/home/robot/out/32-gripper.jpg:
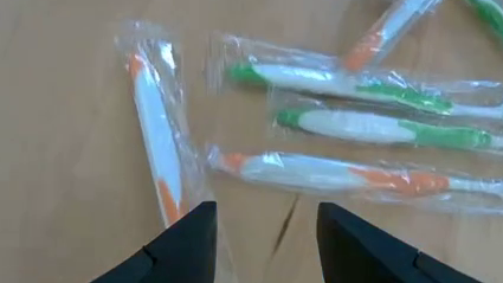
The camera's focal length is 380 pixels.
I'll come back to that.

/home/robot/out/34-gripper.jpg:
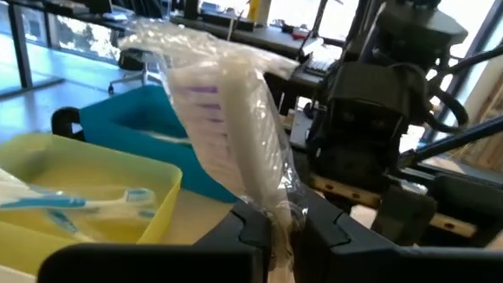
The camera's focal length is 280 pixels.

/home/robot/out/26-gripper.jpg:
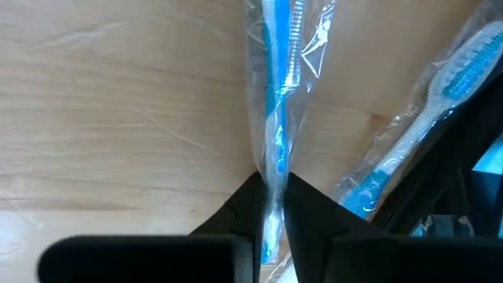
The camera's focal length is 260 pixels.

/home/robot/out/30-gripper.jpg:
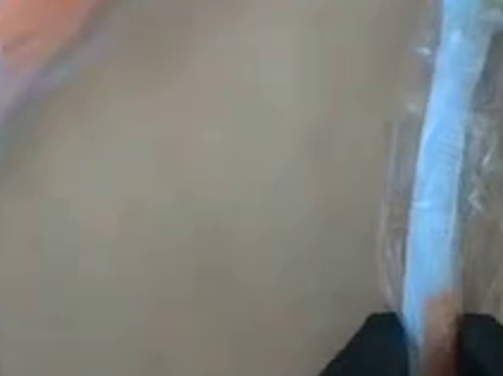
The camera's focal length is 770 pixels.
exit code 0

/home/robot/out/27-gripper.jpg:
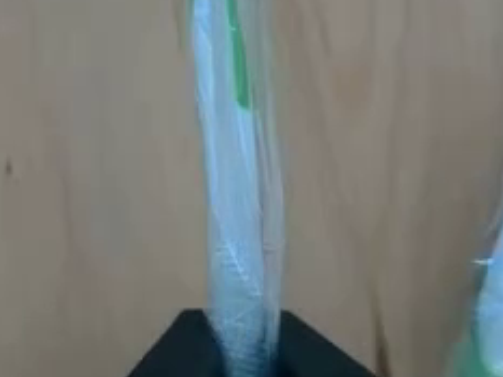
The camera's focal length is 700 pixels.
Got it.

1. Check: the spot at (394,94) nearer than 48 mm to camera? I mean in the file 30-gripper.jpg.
no
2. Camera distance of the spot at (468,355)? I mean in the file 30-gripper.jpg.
89 mm
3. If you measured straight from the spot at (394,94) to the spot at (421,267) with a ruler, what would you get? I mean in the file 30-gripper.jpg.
24 mm
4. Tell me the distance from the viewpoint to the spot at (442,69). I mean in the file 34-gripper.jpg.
213 mm
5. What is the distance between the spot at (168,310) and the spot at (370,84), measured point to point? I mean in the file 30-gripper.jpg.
45 mm
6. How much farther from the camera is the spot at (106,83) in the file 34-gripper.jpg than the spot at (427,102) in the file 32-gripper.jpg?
2696 mm
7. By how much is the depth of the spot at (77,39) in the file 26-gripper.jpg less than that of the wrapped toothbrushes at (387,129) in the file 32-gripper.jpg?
120 mm
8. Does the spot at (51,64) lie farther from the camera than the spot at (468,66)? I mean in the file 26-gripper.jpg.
no
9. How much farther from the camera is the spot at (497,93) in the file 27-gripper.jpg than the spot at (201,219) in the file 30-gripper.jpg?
24 mm
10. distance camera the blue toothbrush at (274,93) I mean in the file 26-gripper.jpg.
90 mm
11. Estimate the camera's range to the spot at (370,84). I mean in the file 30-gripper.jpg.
107 mm
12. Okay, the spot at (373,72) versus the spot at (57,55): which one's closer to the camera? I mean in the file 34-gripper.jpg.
the spot at (373,72)
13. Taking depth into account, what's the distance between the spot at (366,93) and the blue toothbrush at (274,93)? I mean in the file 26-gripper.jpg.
36 mm
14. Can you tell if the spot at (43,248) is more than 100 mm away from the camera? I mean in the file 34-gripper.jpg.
yes
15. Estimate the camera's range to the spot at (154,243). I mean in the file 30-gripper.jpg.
116 mm
